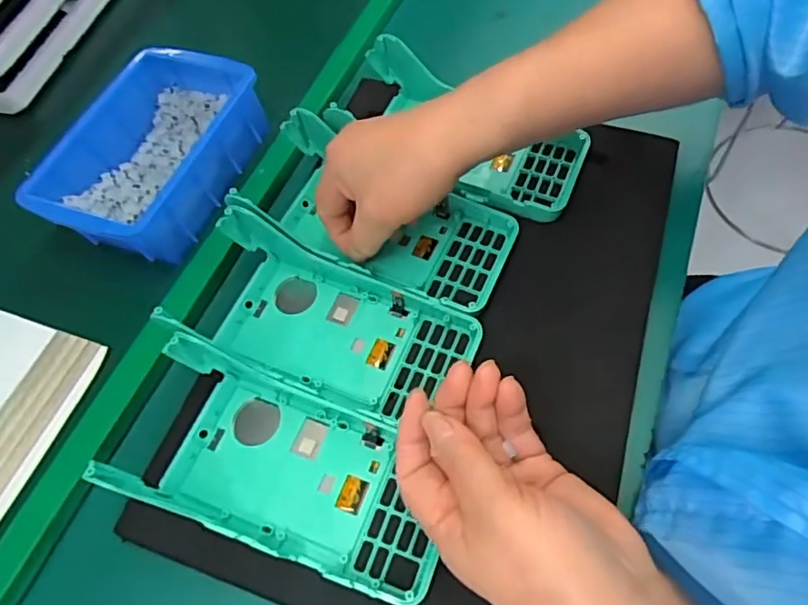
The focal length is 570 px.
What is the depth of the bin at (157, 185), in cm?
40.0
